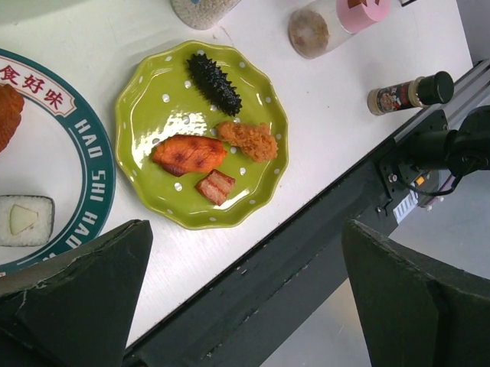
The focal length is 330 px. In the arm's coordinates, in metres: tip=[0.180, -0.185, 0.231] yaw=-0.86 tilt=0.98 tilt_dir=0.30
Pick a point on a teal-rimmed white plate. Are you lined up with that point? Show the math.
Teal-rimmed white plate: pixel (83, 130)
Spot straight below the gripper: (142, 204)
Gap right in the image ≈ -0.050 m
Gap up in the image ≈ 0.067 m
Image right, in the arm's axes = (cos(yaw), sin(yaw)) = (cos(-0.86), sin(-0.86)) = (0.652, -0.758)
Image up, in the arm's axes = (-sin(yaw), cos(yaw)) = (0.758, 0.652)
Move = gap right · image right + gap up · image up = -0.050 · (0.652, -0.758) + 0.067 · (0.758, 0.652) = (0.018, 0.082) m
Goal = tip + move = (0.180, -0.185) + (0.018, 0.082) = (0.198, -0.103) m
Length of the move = √(0.018² + 0.082²) = 0.084 m
Lined up (within 0.02 m)? 0.084 ≥ 0.02, so no
